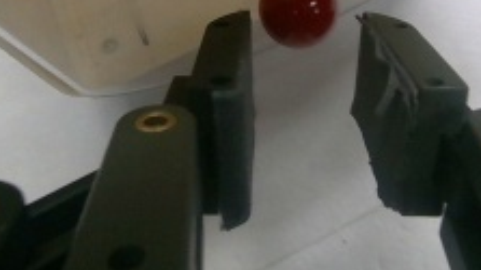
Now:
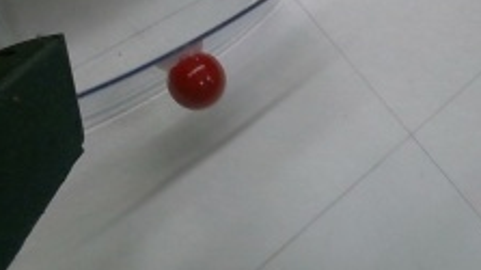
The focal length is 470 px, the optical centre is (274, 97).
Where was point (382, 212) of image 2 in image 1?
out of view
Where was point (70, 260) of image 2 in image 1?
out of view
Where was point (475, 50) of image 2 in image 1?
out of view
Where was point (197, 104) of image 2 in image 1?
moved
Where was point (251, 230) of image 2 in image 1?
out of view
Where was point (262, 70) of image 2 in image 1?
out of view
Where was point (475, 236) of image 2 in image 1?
out of view
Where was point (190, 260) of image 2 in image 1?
out of view
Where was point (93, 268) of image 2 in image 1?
out of view
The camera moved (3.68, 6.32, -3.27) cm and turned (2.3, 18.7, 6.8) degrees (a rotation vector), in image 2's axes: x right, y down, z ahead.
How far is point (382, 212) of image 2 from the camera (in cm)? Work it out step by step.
Same point in image 1: out of view, so can't triangulate
Estimated depth ≈ 16.8 cm
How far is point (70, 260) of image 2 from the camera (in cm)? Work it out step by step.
Same point in image 1: out of view, so can't triangulate
Estimated depth ≈ 14.1 cm
